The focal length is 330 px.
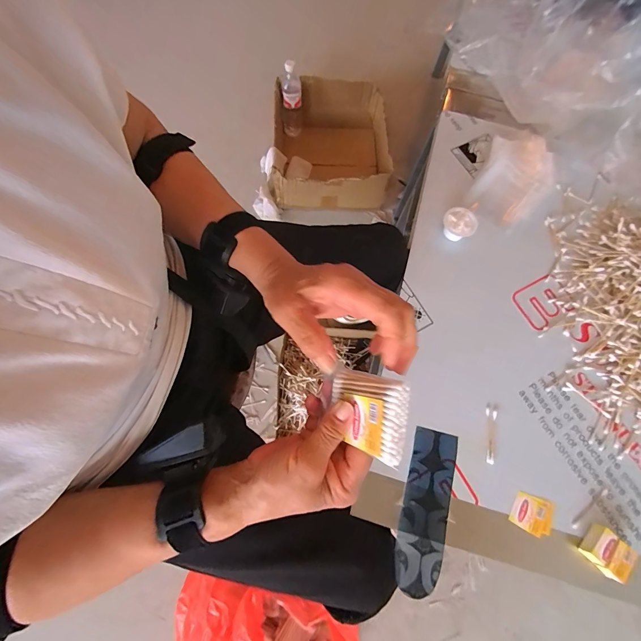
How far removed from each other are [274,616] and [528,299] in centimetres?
76.7

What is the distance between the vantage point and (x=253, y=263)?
0.284 meters

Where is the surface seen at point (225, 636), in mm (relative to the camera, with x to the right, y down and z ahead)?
(-182, 605, 623)

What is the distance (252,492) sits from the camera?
0.794ft

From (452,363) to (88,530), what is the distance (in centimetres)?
45.2

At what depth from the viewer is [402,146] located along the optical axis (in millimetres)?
1158

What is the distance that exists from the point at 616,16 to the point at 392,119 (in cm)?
70.5

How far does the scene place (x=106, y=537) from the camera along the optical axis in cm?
23.0

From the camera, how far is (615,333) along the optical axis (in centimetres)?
48.9

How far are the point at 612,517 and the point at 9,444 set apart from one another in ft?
2.080

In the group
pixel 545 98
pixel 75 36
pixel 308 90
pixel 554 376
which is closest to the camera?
pixel 75 36

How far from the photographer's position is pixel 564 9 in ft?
1.826

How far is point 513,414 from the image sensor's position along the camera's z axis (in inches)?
18.26

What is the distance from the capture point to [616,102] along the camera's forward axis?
50.5 cm

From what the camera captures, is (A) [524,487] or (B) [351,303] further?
(A) [524,487]

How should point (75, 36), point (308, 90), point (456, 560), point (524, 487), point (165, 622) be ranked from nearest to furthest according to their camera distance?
point (75, 36)
point (524, 487)
point (165, 622)
point (456, 560)
point (308, 90)

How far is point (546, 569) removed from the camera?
40.3 centimetres

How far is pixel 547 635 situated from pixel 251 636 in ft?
2.245

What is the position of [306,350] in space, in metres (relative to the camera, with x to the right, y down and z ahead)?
(-0.010, 0.021, 0.233)

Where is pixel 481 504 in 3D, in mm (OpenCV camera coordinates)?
(211, 240, 425)

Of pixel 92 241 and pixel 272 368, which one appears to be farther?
pixel 272 368

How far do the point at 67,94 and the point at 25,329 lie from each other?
13.1 cm

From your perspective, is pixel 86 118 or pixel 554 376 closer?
pixel 86 118
